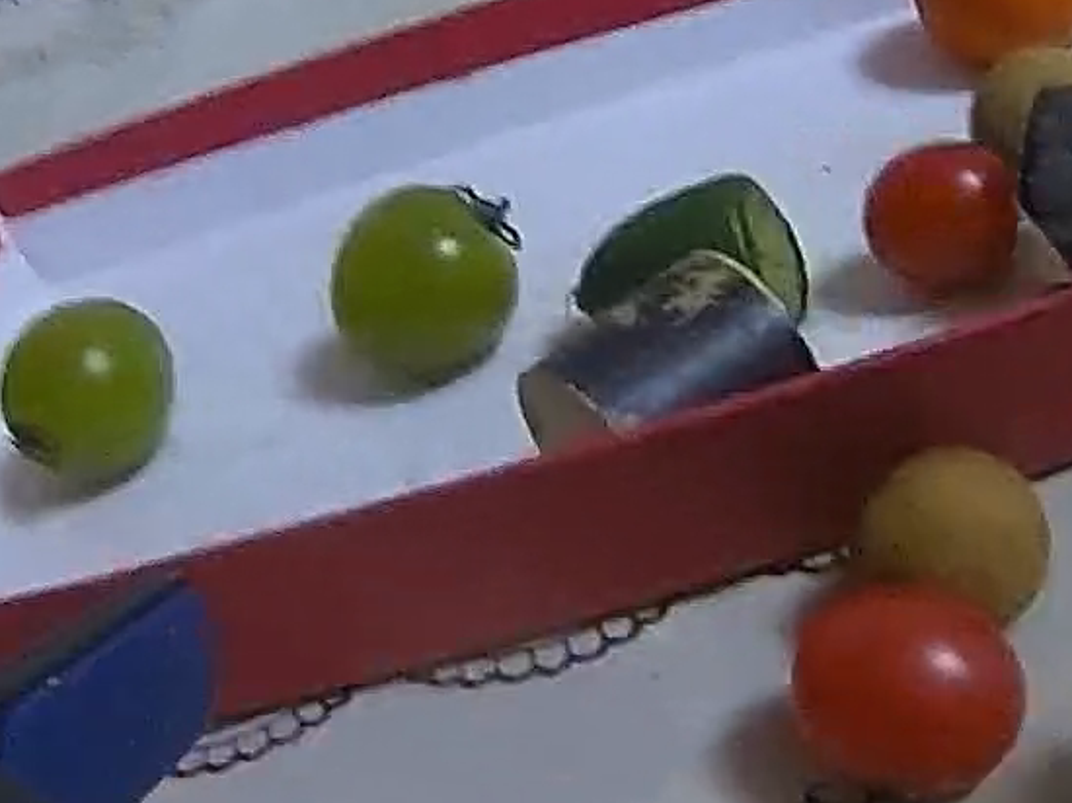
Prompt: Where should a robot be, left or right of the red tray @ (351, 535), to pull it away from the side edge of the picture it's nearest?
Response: right

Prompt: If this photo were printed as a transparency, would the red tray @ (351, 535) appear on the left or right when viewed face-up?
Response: left

